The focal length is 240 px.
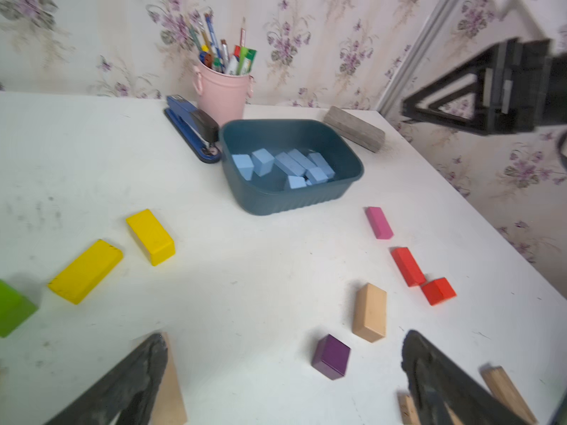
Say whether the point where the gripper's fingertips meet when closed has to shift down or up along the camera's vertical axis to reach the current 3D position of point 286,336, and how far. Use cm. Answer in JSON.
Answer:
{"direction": "down", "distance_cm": 8.8}

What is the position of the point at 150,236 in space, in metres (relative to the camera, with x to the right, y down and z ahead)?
(-0.154, 0.026, 0.278)

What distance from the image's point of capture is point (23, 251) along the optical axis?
0.844ft

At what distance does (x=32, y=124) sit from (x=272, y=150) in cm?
37.1

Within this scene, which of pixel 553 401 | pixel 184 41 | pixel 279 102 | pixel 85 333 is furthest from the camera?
pixel 279 102

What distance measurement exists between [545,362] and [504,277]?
141mm

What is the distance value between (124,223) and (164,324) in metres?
0.135

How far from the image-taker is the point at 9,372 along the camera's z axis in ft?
0.666

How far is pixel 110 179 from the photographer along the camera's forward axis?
340 mm

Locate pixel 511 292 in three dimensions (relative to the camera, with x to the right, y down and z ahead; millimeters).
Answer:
(430, 142, 447)

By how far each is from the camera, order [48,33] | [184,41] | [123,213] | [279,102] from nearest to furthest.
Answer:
[123,213] < [48,33] < [184,41] < [279,102]

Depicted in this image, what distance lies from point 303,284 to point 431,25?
0.818 m

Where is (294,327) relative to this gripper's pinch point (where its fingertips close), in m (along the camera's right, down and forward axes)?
(0.012, 0.082, 0.197)

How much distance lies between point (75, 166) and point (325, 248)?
1.236ft

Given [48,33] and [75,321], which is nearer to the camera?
[75,321]

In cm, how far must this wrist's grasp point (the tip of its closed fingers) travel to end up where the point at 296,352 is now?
20.8

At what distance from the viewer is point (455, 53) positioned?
656 mm

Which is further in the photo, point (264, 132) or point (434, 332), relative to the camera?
point (264, 132)

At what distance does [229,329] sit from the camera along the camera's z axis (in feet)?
0.887

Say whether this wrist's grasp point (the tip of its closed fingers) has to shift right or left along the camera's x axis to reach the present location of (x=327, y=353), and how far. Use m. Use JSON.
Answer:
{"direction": "right", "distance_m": 0.047}

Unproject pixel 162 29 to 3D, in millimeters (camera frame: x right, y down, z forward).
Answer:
(-222, -314, 435)

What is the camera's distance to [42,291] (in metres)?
0.242

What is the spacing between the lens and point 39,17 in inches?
14.12

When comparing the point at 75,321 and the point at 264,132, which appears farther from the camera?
the point at 264,132

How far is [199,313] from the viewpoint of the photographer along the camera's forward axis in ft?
0.890

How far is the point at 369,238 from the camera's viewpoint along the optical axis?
1.385 feet

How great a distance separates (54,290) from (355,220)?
413 millimetres
